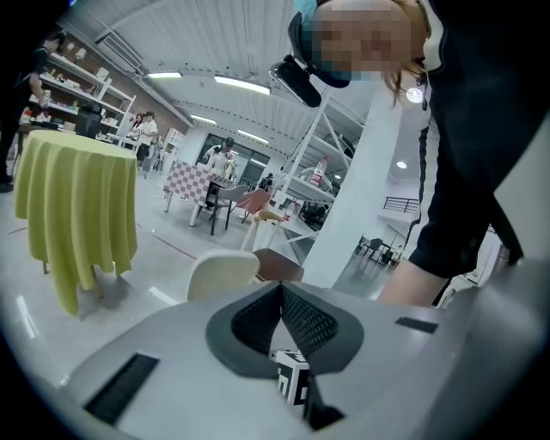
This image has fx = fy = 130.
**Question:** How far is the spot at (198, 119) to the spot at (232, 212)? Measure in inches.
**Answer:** 161.5 in

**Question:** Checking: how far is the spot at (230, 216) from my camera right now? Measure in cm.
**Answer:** 286.3 cm

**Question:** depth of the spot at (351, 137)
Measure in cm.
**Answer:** 133.5 cm

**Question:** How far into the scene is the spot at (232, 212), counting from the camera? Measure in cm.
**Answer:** 331.2 cm

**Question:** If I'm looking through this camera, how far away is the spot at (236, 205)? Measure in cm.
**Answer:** 289.8 cm

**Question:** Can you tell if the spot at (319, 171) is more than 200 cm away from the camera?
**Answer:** No

